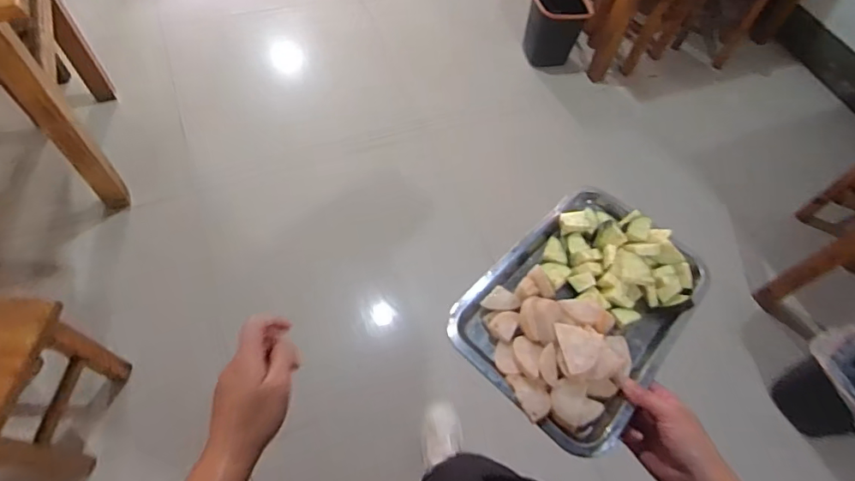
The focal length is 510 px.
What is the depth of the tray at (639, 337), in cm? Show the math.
Edge pixels: (699, 257), (540, 430)
Physical size: about 27.0 cm
Size in pixels = sqrt((699 - 540)^2 + (430 - 257)^2) = 235 px
Depth = focal length * physical size / size in pixels = 510 * 27.0 / 235 = 58.6 cm
